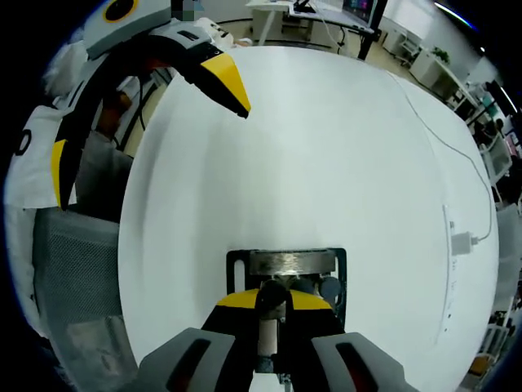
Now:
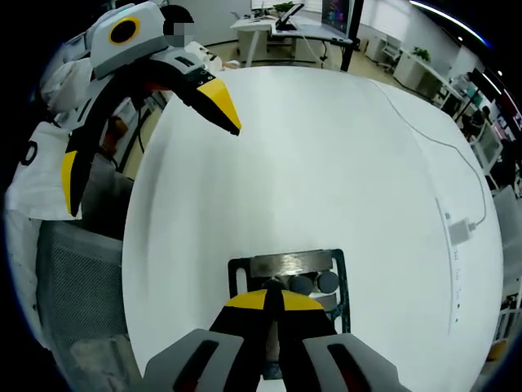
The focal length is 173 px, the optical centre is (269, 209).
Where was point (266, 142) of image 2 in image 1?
[275, 127]
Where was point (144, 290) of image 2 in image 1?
[141, 276]
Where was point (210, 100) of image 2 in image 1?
[215, 77]
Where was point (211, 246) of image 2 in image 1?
[210, 235]
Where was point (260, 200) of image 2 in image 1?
[265, 189]
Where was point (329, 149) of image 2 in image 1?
[341, 140]
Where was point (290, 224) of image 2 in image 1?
[295, 218]
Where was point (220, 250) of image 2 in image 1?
[220, 239]
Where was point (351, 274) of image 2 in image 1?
[351, 275]
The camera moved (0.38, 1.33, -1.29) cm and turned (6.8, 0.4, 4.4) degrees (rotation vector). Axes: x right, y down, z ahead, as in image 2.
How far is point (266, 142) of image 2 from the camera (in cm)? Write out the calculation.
Same point in image 1: (275, 127)
Lens distortion: too large to triangulate
Depth ≈ 25.7 cm
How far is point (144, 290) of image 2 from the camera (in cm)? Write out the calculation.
Same point in image 1: (141, 276)
Lens distortion: too large to triangulate
Depth ≈ 17.3 cm
